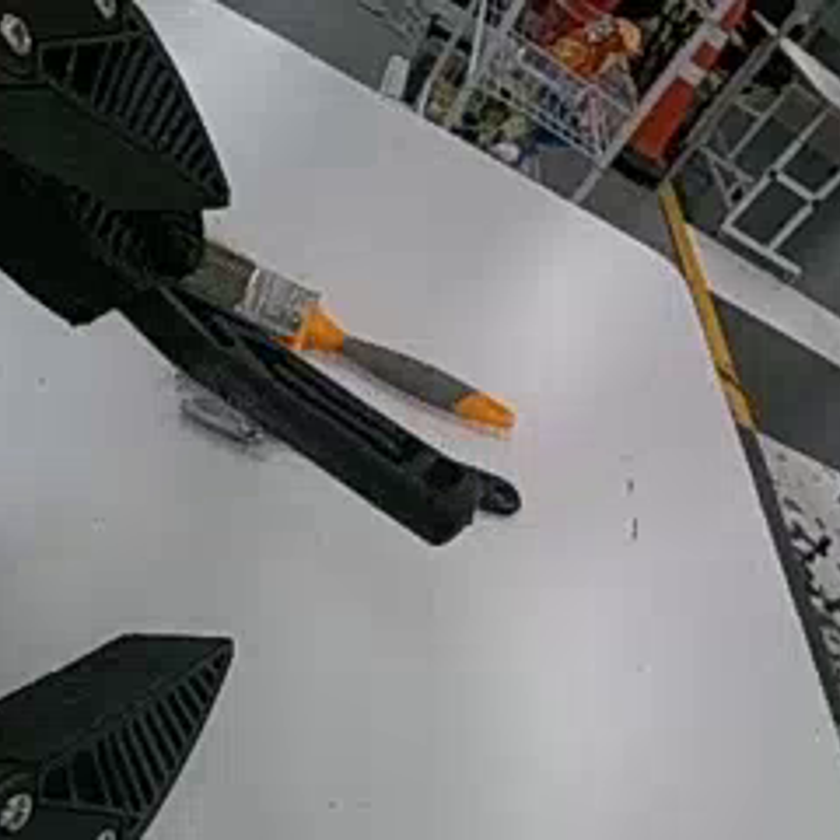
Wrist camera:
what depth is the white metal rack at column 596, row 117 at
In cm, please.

Looking through the camera, the white metal rack at column 596, row 117 is about 134.5 cm away.

